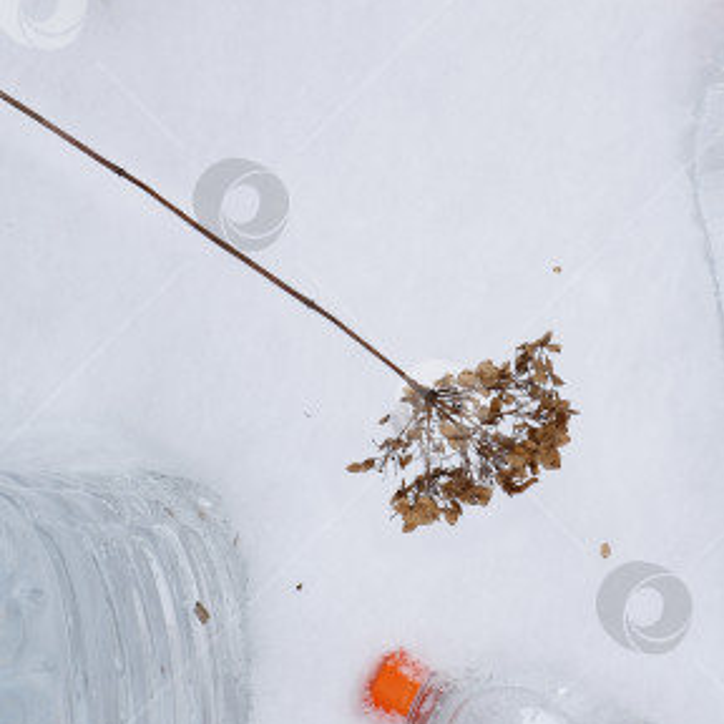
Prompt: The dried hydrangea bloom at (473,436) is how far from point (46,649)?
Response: Approx. 0.191 metres

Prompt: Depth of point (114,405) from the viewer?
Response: Approx. 1.079 metres

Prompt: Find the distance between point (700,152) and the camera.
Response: Approx. 1.087 metres

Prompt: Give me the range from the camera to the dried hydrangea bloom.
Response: Approx. 0.930 metres

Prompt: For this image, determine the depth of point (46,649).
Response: Approx. 0.977 metres

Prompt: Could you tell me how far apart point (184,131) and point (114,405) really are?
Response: Approx. 0.119 metres

